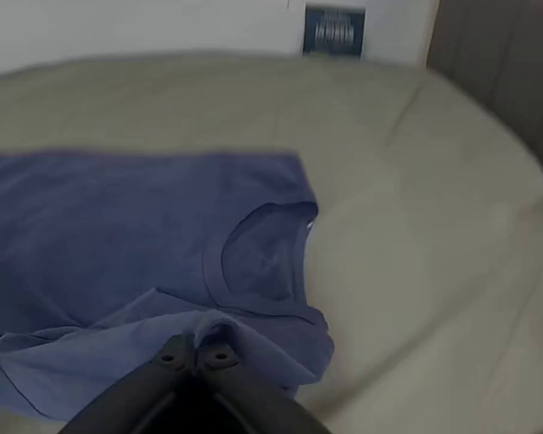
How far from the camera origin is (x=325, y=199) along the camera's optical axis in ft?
1.308

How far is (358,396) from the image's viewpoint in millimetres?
250

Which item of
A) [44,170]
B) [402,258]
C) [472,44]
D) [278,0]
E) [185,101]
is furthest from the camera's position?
[278,0]

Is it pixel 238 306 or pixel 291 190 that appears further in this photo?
pixel 291 190

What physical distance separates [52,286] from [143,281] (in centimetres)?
9.3

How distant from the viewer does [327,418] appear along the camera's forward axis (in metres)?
0.237

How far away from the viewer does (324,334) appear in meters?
0.276

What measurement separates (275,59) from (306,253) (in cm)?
54.5

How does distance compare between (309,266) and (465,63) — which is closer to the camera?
(309,266)

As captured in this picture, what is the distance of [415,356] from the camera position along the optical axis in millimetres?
275

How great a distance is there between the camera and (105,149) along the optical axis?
0.438m

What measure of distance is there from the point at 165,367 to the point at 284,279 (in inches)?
8.87

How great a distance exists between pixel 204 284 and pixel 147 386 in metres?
0.221

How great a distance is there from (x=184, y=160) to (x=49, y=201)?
7.01 inches

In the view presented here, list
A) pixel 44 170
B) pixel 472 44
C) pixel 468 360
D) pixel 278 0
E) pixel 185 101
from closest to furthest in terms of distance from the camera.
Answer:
pixel 468 360, pixel 44 170, pixel 185 101, pixel 472 44, pixel 278 0

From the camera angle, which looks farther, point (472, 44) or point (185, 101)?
point (472, 44)

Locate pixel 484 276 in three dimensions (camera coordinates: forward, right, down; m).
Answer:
(0.331, 0.237, 0.067)

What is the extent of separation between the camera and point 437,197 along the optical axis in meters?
0.408

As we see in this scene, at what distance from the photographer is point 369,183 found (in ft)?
1.387

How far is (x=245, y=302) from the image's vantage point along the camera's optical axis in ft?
0.926

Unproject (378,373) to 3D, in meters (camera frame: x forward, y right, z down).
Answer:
(0.264, 0.095, 0.131)

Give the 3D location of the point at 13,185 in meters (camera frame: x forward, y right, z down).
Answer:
(0.356, -0.336, -0.039)

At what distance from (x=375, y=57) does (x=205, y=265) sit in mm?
918
